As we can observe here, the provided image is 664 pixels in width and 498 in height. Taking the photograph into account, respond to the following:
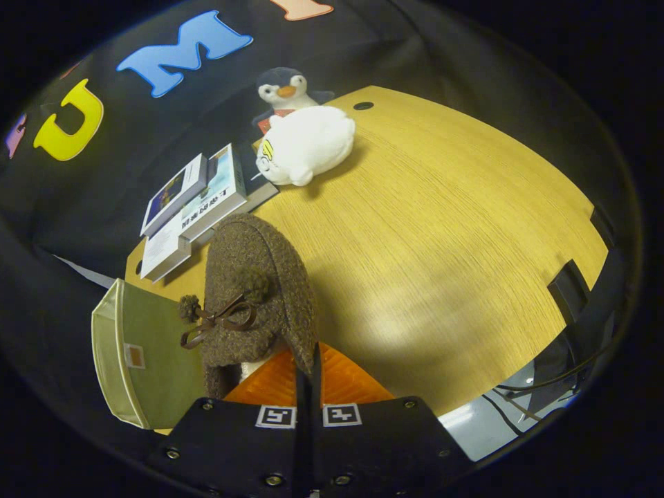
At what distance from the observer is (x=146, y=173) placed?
553 millimetres

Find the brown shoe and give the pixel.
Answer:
(254, 290)

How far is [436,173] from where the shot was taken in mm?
311

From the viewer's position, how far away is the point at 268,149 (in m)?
0.357

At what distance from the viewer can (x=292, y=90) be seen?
0.337 metres

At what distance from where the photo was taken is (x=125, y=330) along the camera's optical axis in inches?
7.35

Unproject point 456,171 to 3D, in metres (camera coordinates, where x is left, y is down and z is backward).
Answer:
(-0.197, -0.139, -0.299)

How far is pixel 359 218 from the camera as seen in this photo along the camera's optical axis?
0.329 meters

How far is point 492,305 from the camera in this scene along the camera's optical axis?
0.690 ft

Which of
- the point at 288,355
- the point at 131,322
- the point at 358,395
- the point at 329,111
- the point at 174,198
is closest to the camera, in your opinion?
the point at 358,395

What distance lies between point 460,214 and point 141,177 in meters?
0.911

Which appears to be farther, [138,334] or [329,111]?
[329,111]

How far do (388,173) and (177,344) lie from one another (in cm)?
46.2

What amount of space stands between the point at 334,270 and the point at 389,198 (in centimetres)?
14.5

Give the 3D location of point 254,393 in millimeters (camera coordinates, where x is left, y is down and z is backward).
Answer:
(33, 75, -78)

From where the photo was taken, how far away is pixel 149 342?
215 millimetres

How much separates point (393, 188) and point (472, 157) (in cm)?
16.3

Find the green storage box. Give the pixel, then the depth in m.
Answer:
(137, 353), 0.183 m

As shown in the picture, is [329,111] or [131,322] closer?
[131,322]
